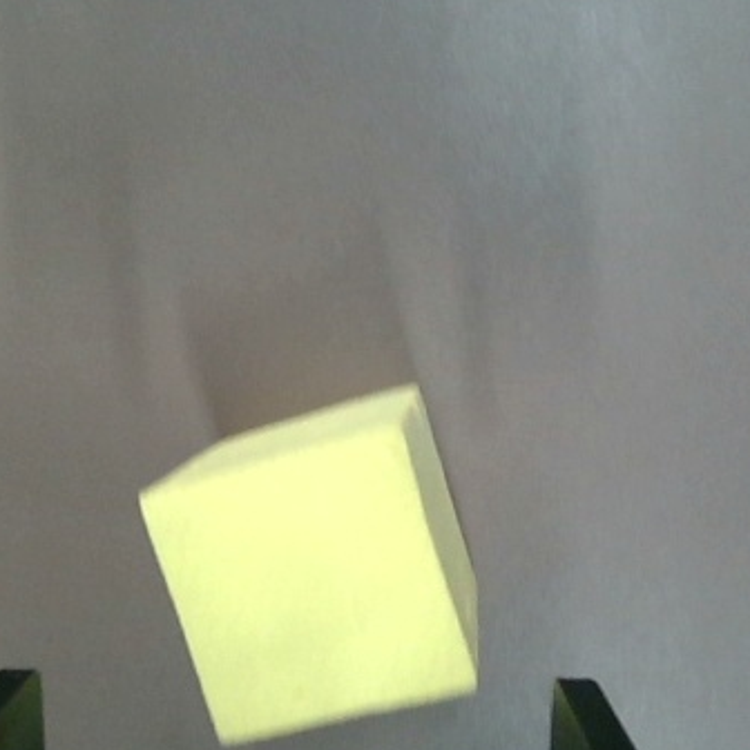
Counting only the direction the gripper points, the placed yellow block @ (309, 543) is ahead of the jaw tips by 23 millimetres.
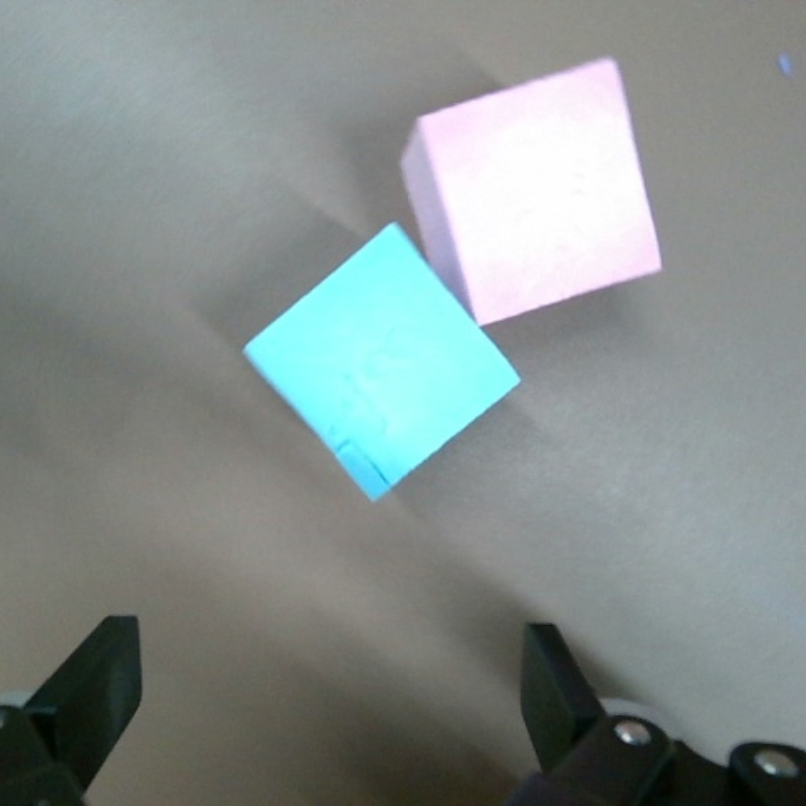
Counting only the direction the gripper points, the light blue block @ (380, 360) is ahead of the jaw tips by 38 millimetres.
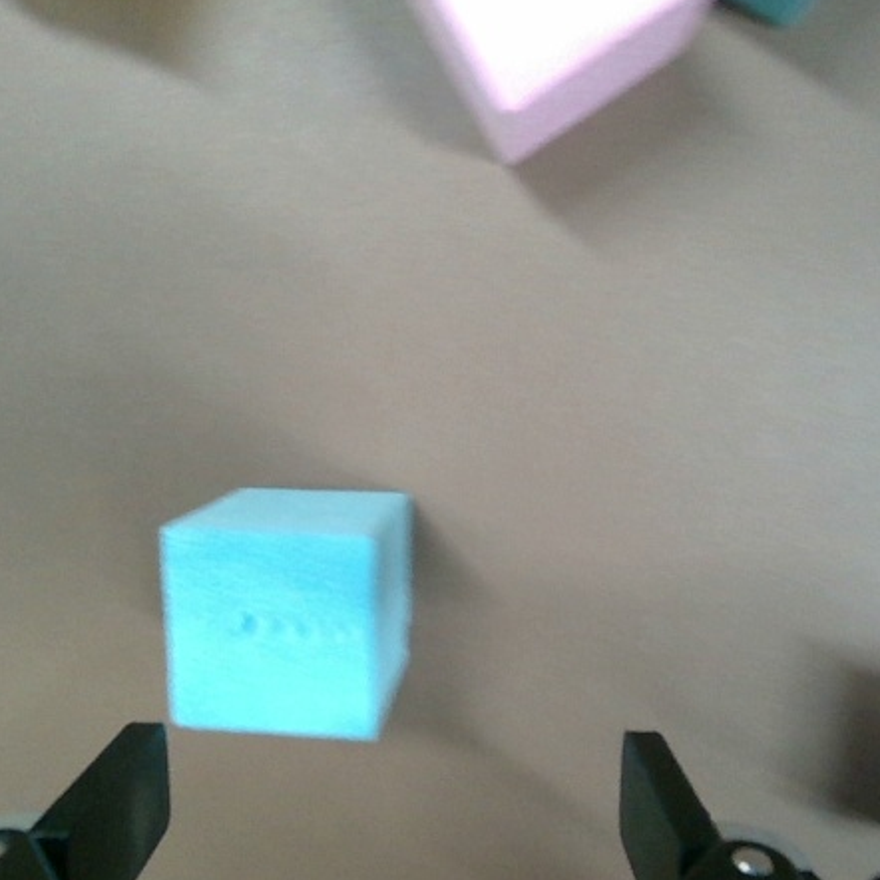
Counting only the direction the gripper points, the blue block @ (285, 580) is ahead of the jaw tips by 44 millimetres.
